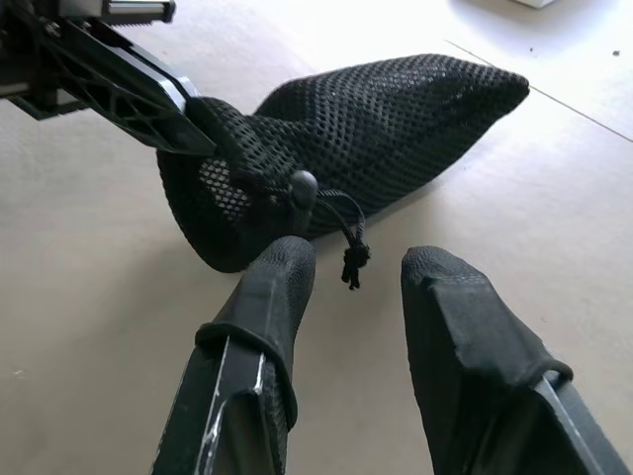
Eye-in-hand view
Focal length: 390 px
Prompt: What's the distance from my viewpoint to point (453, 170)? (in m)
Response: 0.206

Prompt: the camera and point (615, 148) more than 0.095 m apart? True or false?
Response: true

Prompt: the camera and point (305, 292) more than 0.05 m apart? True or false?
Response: true

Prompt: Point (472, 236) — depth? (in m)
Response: 0.181

